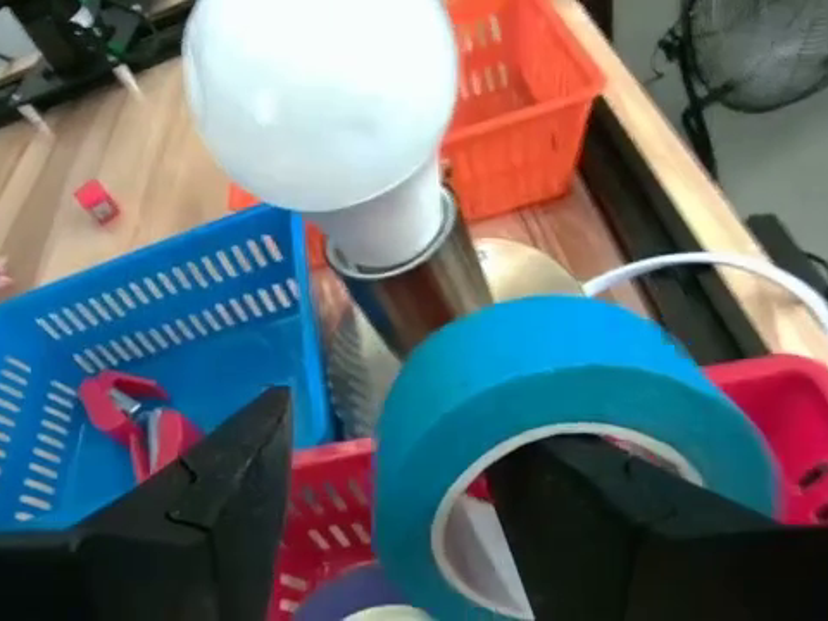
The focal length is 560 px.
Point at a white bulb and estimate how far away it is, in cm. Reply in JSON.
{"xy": [321, 78], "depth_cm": 10.3}
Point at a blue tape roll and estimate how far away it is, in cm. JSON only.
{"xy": [563, 388], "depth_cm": 7.3}
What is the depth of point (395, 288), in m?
0.153
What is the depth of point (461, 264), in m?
0.155
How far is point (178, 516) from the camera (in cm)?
6.0
